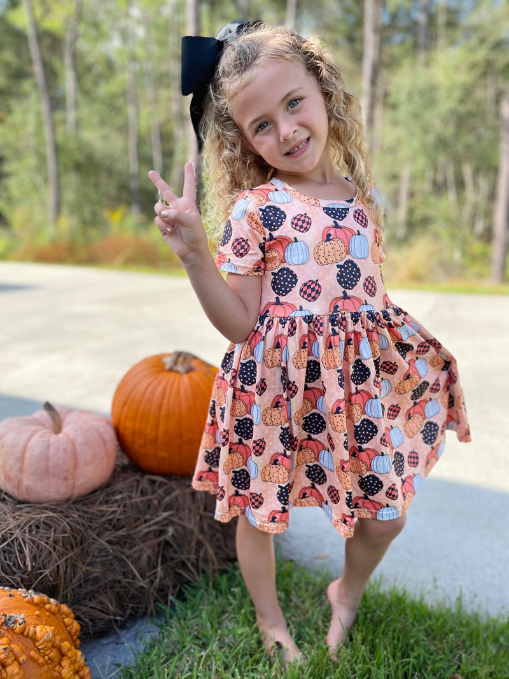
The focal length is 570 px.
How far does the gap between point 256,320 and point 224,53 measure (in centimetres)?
74

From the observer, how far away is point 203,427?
2189 millimetres

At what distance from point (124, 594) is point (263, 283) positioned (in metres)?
1.13

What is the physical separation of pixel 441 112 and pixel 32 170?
12225mm

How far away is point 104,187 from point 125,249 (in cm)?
1021

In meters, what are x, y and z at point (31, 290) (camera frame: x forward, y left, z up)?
(8.29, 3.23, 0.71)

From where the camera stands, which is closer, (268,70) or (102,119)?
(268,70)

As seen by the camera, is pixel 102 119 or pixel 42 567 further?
pixel 102 119

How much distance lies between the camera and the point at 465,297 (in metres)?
8.14

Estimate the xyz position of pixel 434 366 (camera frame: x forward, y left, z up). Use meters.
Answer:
(1.71, -0.54, -0.08)

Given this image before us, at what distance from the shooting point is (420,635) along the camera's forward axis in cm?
173

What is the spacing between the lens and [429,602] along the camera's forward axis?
2.04m

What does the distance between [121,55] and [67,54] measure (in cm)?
453

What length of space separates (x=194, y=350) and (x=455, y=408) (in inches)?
140

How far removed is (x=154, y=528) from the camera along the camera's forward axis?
1.95 metres

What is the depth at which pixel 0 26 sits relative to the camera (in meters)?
27.0

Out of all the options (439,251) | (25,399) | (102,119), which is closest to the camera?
(25,399)

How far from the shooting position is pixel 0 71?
1099 inches

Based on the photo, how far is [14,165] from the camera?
61.1ft

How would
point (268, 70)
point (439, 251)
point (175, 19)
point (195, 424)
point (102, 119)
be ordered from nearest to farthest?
point (268, 70)
point (195, 424)
point (439, 251)
point (175, 19)
point (102, 119)

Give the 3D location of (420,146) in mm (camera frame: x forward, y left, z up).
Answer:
(15430, -4480, 5191)

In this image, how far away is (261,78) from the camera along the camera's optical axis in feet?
4.77

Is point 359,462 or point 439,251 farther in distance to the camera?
point 439,251
